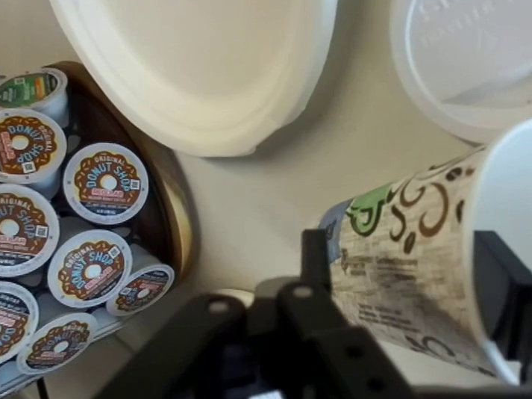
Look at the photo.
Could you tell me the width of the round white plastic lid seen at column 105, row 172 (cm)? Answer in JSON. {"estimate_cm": 5.1}
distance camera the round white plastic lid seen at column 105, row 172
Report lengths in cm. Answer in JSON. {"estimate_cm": 33.9}
